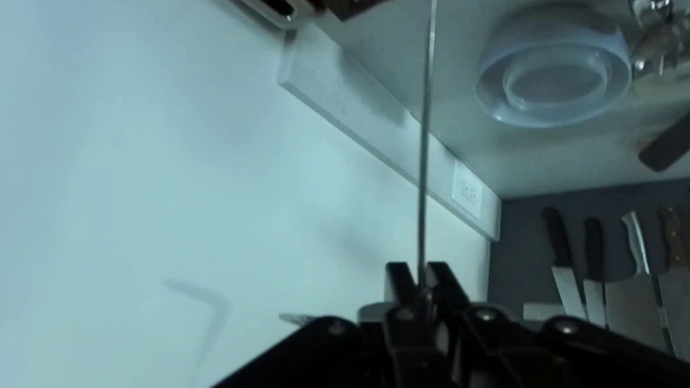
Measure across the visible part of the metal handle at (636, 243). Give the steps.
Physical size ≈ 11.0 cm
Edge pixels: (628, 213), (644, 272)
Size in pixels = √((644 − 628)² + (272 − 213)²) = 61 px
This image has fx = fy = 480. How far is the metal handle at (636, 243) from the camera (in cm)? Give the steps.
Depth = focal length × physical size ÷ size in pixels = 480 × 11.0 ÷ 61 = 86.6 cm
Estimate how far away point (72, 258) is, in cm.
42.3
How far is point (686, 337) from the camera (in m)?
0.770
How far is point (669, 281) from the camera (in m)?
0.806
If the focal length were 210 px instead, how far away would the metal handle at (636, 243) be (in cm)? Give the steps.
Depth = focal length × physical size ÷ size in pixels = 210 × 11.0 ÷ 61 = 37.9 cm
